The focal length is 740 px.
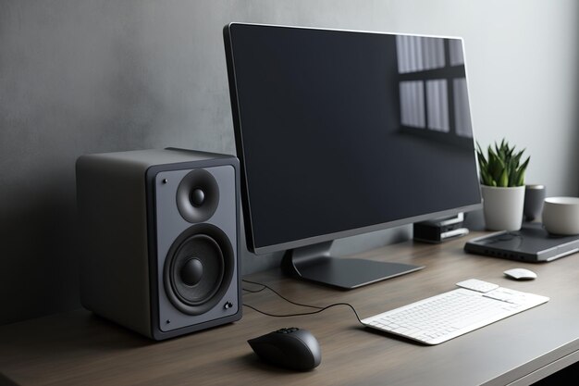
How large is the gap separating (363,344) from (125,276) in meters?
0.44

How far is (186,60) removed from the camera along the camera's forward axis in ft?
5.38

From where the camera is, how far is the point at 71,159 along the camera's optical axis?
4.84ft

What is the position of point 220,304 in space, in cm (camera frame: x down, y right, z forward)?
(21, -13, 136)

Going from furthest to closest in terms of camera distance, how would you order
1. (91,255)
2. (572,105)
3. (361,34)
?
(572,105)
(361,34)
(91,255)

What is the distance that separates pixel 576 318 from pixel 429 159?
0.58 meters

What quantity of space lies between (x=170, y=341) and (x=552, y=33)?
2040 millimetres

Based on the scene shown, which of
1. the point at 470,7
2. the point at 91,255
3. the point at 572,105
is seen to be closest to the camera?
the point at 91,255

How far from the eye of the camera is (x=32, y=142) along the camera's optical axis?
1.42m

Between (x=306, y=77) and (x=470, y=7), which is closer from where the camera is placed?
(x=306, y=77)

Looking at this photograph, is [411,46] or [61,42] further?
[411,46]

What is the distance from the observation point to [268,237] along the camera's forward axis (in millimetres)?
1482

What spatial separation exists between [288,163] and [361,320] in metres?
0.36

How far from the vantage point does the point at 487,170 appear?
2176mm

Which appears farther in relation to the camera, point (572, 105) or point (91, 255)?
point (572, 105)

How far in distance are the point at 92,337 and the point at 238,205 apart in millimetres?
356

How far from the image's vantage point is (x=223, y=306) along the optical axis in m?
1.37

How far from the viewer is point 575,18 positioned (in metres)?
2.85

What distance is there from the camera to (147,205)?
123 centimetres

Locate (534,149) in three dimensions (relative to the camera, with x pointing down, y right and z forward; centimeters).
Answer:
(-16, 90, 269)

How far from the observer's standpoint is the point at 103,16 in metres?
1.49

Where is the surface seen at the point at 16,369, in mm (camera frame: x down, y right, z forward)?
(284, -439, 1182)

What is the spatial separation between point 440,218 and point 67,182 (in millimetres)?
1066
